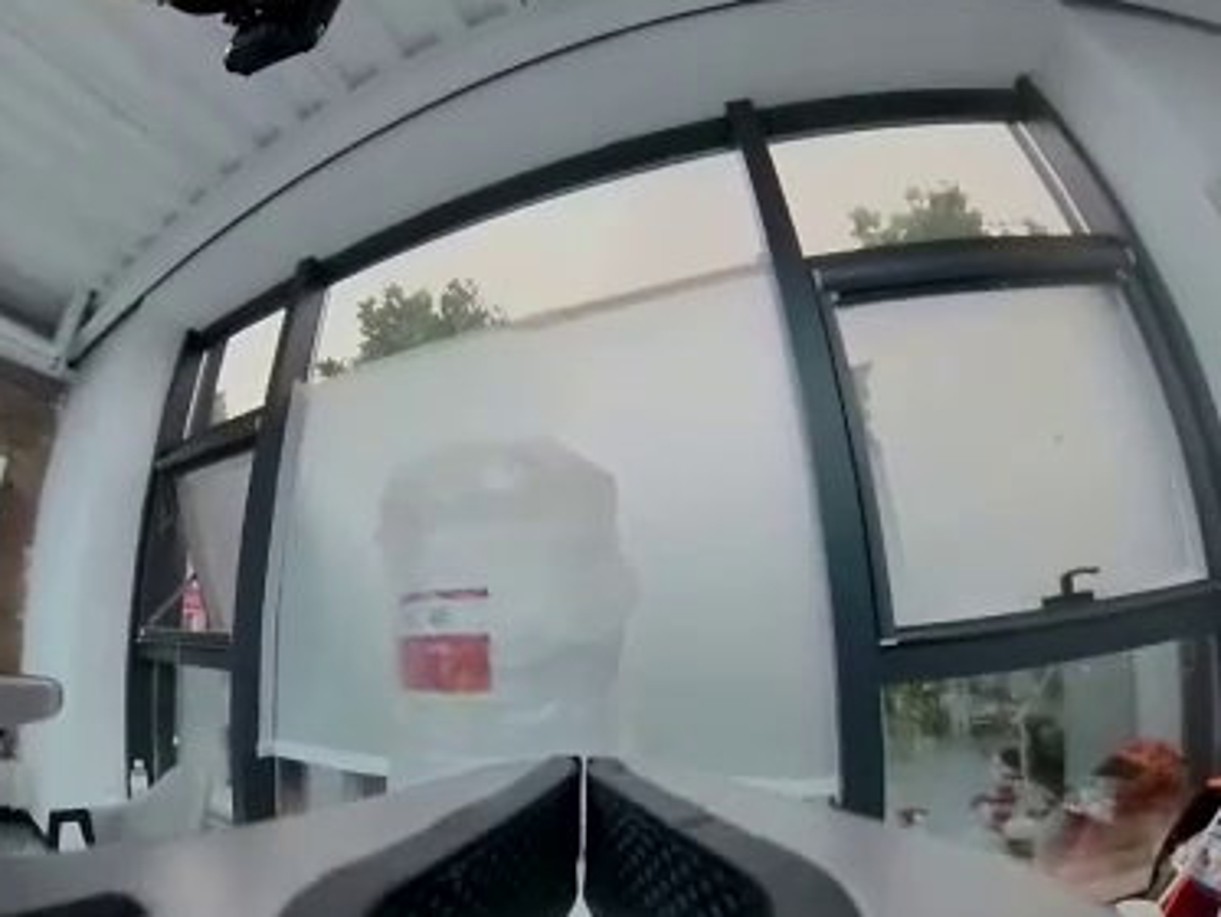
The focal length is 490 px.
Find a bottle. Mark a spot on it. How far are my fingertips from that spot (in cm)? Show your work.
Where the fingertips would meet: pixel (564, 758), depth ~ 10.7 cm
Bottle: pixel (499, 584), depth ~ 46.5 cm
Ahead = object depth - fingertip depth = 46.5 - 10.7 = 35.8 cm
Right of the fingertips ~ -8.5 cm
Down from the fingertips ~ 0.3 cm
Total distance = sqrt(ahead**2 + right**2 + down**2) = sqrt(35.8**2 + (-8.5)**2 + 0.3**2) = 36.8 cm
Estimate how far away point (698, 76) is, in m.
1.09
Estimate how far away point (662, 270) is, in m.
1.22
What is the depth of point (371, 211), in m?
1.52
